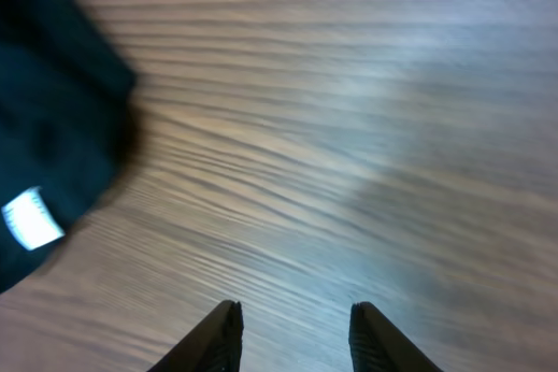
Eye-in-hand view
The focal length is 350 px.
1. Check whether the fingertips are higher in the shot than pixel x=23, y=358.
Yes
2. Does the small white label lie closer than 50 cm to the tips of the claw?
Yes
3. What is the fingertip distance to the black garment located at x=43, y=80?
18.9 cm
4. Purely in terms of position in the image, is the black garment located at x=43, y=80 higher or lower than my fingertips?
Higher
